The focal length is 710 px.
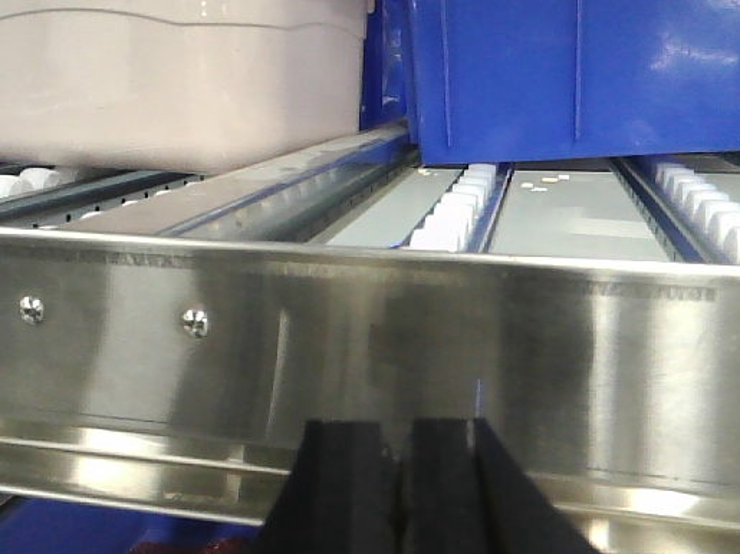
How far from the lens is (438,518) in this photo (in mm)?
87

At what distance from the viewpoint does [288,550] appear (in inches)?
3.23

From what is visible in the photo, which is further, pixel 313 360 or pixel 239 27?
pixel 239 27

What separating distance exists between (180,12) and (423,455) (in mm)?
415

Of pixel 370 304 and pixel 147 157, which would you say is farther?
pixel 147 157

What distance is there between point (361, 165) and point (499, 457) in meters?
0.423

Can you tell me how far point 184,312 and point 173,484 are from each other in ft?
0.201

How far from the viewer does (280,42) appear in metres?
0.468

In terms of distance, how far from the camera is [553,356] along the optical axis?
0.186 meters

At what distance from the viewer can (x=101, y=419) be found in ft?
0.754

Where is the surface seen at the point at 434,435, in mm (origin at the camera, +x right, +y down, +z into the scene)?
(9, 23, 104)

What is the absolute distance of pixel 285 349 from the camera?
7.97 inches

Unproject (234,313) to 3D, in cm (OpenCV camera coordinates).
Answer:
(-3.9, 1.0, 20.4)

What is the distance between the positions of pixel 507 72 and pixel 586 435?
0.427 m

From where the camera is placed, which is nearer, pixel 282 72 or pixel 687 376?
pixel 687 376

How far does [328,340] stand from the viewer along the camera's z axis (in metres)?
0.198

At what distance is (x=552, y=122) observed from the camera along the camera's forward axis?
567 millimetres

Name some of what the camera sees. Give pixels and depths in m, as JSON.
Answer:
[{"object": "shelf rail", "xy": [506, 340], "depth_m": 0.188}, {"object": "white bin", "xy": [148, 76], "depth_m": 0.473}, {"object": "blue bin", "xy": [621, 55], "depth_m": 0.538}]
